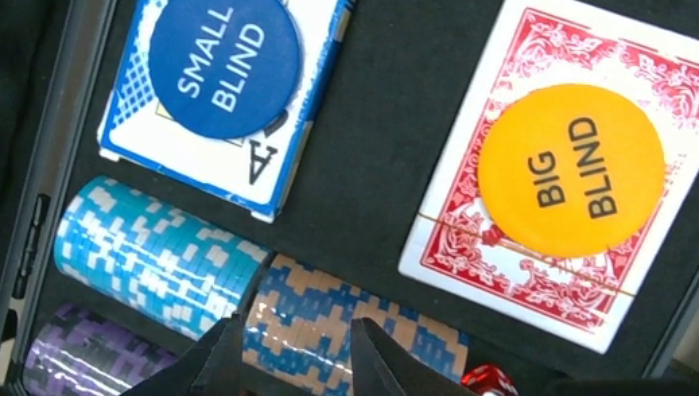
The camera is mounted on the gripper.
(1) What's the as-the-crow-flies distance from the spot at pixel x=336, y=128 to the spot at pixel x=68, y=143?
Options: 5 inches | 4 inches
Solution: 4 inches
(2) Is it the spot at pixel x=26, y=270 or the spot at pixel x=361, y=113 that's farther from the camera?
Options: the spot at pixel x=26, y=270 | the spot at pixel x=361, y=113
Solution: the spot at pixel x=26, y=270
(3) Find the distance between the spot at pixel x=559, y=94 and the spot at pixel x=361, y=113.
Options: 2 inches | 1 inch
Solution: 2 inches
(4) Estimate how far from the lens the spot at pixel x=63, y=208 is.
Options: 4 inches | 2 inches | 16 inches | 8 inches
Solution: 8 inches
